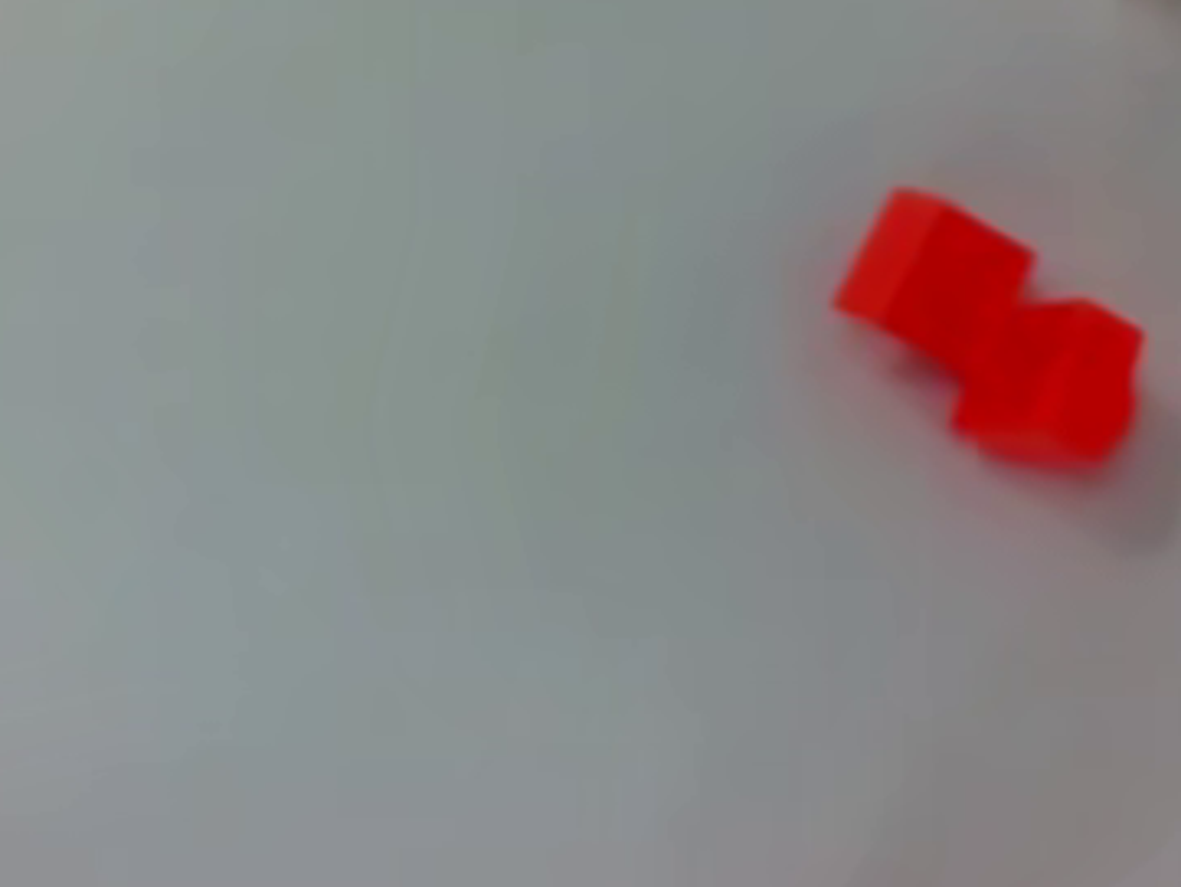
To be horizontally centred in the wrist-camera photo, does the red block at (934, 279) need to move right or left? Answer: left
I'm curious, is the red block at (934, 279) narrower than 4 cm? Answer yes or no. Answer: yes
